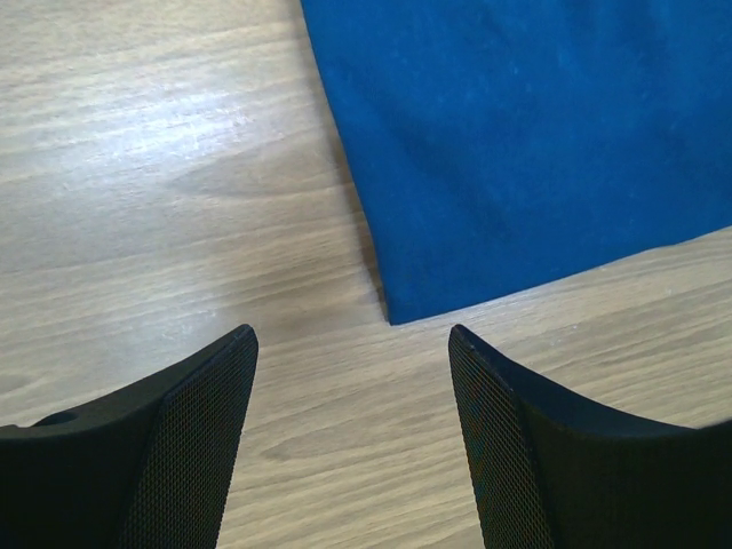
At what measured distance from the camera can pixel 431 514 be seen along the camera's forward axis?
0.826 feet

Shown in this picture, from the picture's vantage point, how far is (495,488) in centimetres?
9.8

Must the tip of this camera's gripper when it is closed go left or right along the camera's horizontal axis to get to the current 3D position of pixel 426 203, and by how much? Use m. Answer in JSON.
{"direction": "right", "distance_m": 0.032}

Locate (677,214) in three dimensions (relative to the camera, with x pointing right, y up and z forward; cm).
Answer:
(15.8, 3.3, 22.6)

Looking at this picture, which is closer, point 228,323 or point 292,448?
point 228,323

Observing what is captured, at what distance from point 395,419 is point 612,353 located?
0.127 meters

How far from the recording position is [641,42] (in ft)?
0.654

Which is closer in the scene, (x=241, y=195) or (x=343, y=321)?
(x=241, y=195)

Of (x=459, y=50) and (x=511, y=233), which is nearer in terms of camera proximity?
(x=459, y=50)

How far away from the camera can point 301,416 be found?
0.727ft

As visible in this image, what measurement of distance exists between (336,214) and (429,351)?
83 millimetres

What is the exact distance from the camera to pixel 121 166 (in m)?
0.179

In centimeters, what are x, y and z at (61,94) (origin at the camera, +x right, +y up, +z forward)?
(-11.7, 7.1, 16.9)

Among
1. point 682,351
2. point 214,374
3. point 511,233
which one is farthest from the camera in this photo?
point 682,351

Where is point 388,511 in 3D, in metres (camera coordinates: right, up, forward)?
(0.011, -0.128, 0.246)

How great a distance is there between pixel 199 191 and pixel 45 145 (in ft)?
0.193

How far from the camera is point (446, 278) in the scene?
0.210m

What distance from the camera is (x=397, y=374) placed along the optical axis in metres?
0.225

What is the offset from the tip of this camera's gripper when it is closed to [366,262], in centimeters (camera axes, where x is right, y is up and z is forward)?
(0.5, 2.7, 5.8)

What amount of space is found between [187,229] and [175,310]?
0.121 ft

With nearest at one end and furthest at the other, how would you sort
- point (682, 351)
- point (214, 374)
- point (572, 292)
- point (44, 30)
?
point (214, 374), point (44, 30), point (572, 292), point (682, 351)

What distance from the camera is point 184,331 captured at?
0.657 feet

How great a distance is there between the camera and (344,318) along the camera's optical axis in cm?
21.3

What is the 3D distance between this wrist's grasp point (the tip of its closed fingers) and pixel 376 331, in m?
0.069

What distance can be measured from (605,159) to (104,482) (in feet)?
0.746

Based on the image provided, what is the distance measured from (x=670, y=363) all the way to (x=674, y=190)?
0.334ft

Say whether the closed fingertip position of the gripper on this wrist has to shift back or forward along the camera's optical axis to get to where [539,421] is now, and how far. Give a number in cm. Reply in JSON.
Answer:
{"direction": "back", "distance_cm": 7.6}
